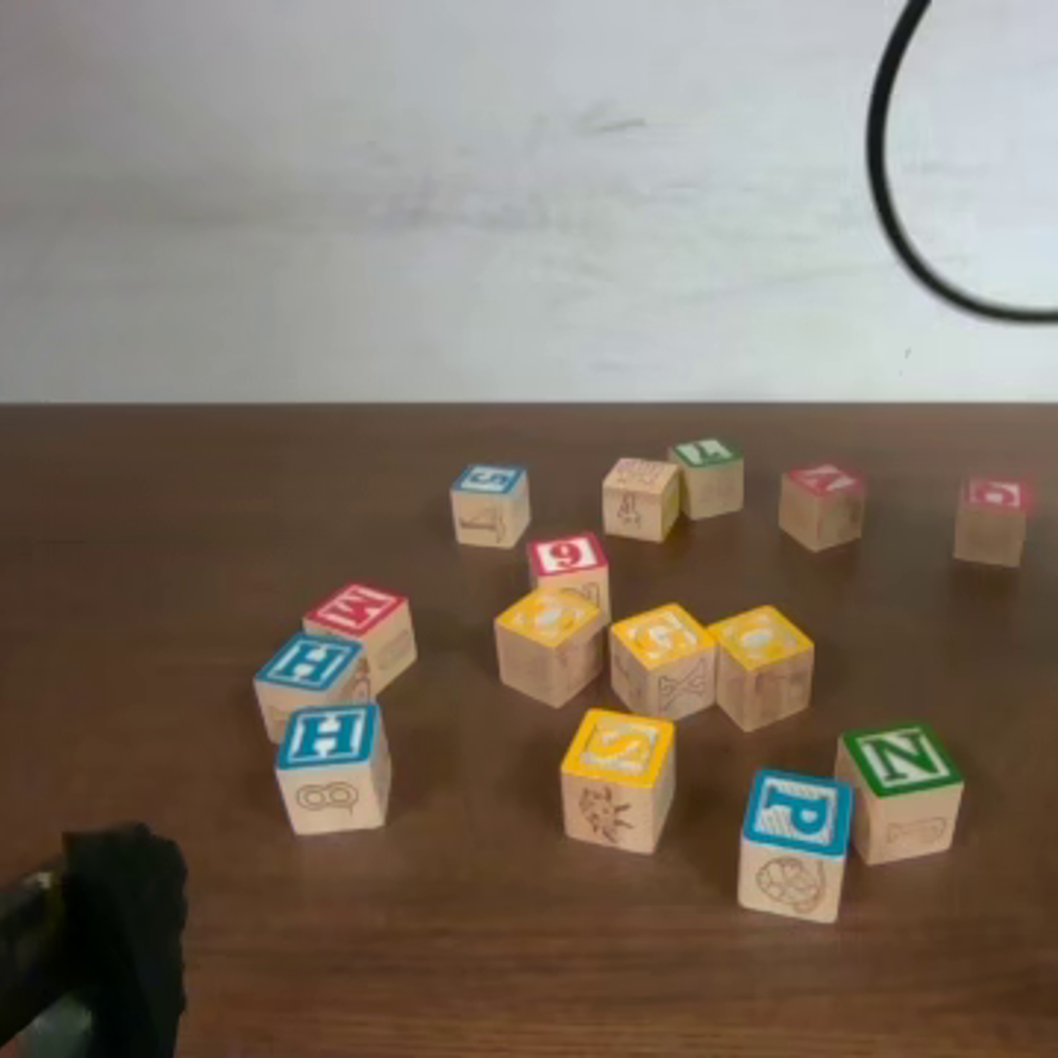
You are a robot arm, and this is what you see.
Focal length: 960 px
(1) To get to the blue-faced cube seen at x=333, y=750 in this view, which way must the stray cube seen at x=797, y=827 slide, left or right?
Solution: left
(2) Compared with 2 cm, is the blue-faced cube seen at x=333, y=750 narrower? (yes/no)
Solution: No.
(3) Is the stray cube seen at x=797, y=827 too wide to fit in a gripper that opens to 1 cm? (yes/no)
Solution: Yes.
